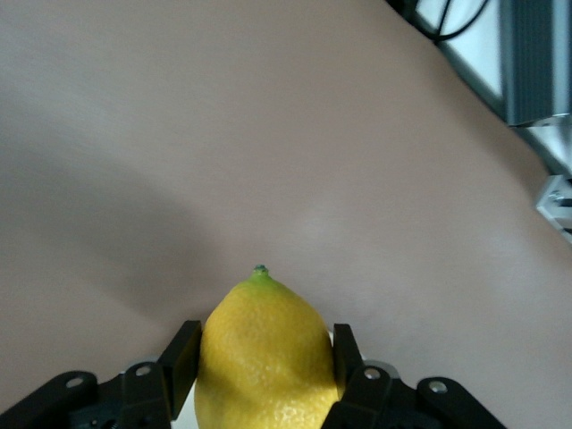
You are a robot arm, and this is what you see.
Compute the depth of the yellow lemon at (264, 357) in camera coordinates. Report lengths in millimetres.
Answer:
About 124 millimetres.
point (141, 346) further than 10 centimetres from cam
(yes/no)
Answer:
Yes.
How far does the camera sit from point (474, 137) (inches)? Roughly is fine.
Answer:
About 12 inches.
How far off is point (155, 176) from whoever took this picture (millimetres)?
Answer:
About 255 millimetres.
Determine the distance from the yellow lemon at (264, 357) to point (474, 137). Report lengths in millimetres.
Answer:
About 290 millimetres.
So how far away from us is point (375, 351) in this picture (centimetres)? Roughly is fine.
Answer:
About 31 centimetres.
